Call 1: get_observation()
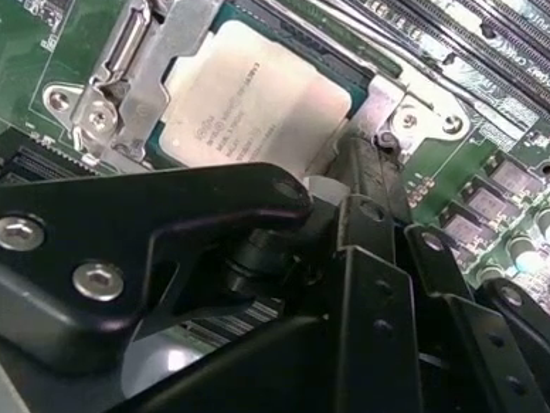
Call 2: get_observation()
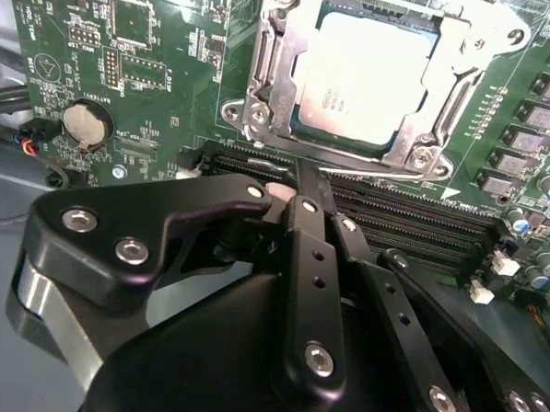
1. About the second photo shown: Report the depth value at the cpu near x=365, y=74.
It's about 0.134 meters away.
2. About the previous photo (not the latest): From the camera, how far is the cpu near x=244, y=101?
The depth is 0.149 meters.
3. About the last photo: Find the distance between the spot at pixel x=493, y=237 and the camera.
The camera is 0.163 meters from the spot at pixel x=493, y=237.
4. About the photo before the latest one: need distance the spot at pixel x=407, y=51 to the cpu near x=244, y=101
About 0.045 meters, straight-line.
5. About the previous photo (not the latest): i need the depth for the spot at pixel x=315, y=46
I'd say 0.145 meters.
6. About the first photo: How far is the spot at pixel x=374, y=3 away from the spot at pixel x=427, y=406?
I'd say 0.100 meters.
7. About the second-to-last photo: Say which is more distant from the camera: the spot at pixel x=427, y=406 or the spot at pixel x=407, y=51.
The spot at pixel x=407, y=51, it's more distant.
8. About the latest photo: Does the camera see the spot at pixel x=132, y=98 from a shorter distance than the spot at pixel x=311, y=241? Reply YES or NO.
NO
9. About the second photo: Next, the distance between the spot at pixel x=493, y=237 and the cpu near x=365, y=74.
About 0.096 meters apart.
